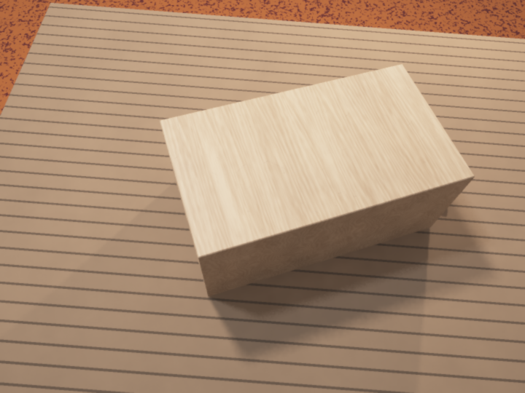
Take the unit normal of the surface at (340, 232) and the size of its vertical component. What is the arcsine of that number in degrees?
0 degrees

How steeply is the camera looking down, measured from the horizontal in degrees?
61 degrees

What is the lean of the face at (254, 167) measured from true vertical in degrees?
90 degrees

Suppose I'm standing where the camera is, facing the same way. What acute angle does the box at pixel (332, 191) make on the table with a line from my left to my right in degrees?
18 degrees

